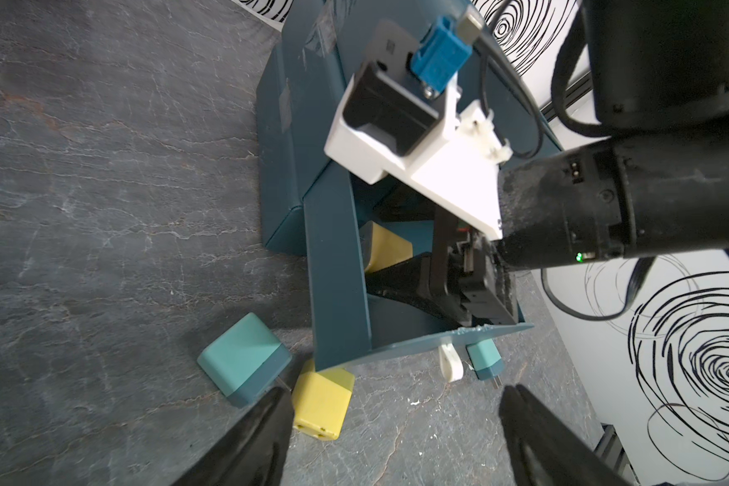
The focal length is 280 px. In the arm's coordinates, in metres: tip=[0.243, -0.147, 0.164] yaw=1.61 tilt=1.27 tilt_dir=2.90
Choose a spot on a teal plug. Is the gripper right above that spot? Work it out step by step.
Teal plug: pixel (483, 353)
Spot straight below the gripper: (237, 440)
Error right in the picture ≈ 0.280 m
Error up in the picture ≈ 0.110 m
Picture right, in the arm's axes = (cos(yaw), sin(yaw)) = (cos(1.61), sin(1.61)) = (-0.039, 0.999)
Picture up, in the arm's axes = (-sin(yaw), cos(yaw)) = (-0.999, -0.039)
Move = error right * picture right + error up * picture up = 0.280 * (-0.039, 0.999) + 0.110 * (-0.999, -0.039) = (-0.121, 0.275) m
Goal = tip + move = (0.243, -0.147) + (-0.121, 0.275) = (0.122, 0.128) m
Distance to move = sqrt((-0.121)^2 + 0.275^2) = 0.300 m
Lined up (within 0.02 m)? 0.300 >= 0.02, so no
